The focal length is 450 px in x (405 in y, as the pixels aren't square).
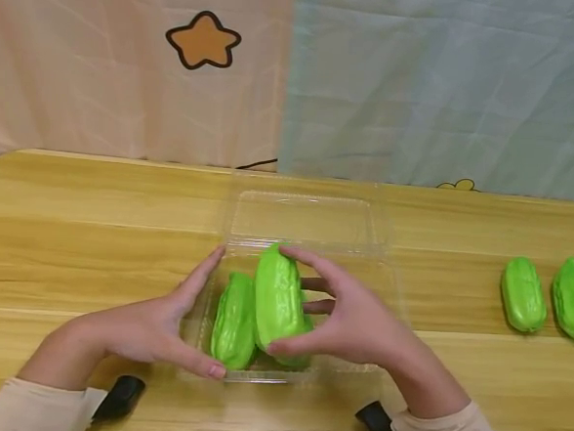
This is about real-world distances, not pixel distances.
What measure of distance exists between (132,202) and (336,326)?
391mm

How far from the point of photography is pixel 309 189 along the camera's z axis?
693mm

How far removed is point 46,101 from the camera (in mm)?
663

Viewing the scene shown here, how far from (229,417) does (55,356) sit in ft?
0.564

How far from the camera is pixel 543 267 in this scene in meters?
0.613

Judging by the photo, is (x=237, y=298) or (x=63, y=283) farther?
(x=63, y=283)

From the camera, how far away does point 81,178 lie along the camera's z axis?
679 mm

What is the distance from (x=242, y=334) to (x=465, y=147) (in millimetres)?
448

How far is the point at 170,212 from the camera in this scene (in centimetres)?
64.9

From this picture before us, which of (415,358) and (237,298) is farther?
(237,298)

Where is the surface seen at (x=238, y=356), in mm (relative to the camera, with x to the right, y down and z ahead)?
(-46, 153, 461)

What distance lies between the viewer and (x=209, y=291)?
508 millimetres

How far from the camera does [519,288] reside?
1.759 feet

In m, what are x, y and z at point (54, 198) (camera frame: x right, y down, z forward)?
(-0.303, -0.025, 0.653)

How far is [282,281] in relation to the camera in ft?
1.435

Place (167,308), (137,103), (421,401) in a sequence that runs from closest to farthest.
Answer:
(421,401)
(167,308)
(137,103)

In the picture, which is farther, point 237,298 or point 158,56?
point 158,56

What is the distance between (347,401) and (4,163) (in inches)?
22.64

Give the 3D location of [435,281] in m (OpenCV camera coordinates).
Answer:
(0.198, 0.098, 0.586)

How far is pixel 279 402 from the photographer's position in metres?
0.474

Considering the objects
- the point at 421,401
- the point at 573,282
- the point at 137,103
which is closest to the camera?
the point at 421,401

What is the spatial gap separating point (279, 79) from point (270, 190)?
0.178 meters

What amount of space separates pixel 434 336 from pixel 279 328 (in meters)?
0.220
